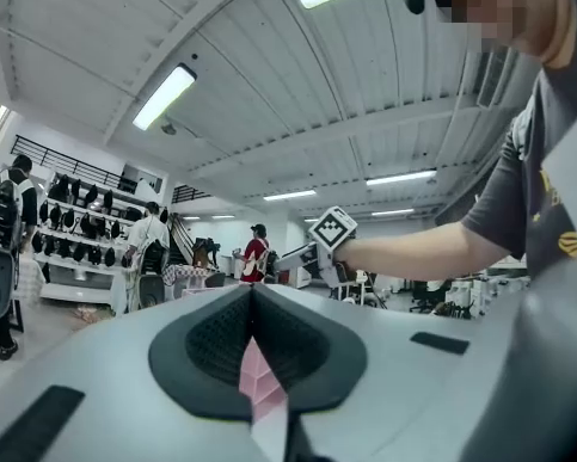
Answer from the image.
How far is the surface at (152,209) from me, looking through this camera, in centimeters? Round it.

Roughly 188 centimeters.

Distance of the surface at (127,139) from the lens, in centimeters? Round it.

207 centimeters, roughly.

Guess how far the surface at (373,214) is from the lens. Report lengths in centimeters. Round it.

Depth: 526 centimeters.

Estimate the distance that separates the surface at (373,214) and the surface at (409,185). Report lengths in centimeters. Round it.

About 145 centimeters, straight-line.

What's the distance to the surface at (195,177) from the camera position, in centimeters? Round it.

The surface at (195,177) sits about 339 centimeters away.

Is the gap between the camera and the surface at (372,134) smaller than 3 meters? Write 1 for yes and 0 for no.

1

